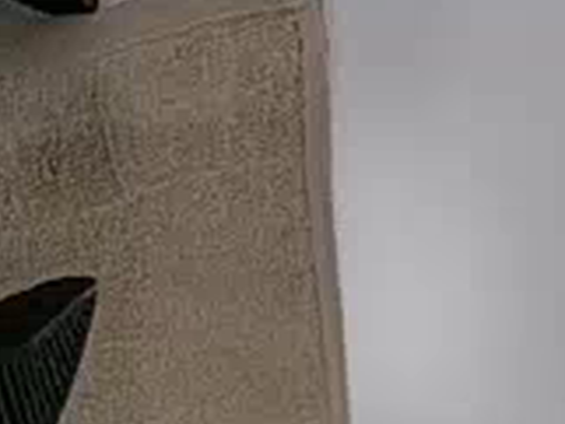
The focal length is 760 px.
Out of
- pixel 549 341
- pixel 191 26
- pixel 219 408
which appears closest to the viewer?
pixel 191 26

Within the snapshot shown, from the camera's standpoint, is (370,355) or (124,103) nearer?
(124,103)

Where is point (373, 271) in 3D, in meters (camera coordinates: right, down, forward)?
(0.036, 0.023, 0.295)

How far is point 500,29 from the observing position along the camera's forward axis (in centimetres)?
26.4

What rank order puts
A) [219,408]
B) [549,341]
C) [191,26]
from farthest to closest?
[549,341]
[219,408]
[191,26]

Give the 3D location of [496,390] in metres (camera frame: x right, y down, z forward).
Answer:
(0.103, 0.086, 0.363)

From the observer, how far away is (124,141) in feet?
0.730

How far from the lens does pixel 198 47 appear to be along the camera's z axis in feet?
0.717

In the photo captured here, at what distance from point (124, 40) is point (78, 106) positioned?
22 mm

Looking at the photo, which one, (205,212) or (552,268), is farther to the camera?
(552,268)

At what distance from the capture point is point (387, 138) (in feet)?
0.877

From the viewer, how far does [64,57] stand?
0.208m

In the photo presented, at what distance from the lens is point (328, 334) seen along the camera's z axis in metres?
0.294

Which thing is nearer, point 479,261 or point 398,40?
point 398,40

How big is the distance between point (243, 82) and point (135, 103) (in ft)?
0.108

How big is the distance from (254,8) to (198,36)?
0.059 feet

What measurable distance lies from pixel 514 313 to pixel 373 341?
75mm

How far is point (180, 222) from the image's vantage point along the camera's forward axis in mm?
247

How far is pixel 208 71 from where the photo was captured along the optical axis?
8.80 inches

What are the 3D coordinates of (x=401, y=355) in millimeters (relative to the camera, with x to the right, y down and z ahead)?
(51, 60, 323)

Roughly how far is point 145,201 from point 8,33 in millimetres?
62

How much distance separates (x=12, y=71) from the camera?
8.04 inches

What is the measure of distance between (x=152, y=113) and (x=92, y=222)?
0.124 ft
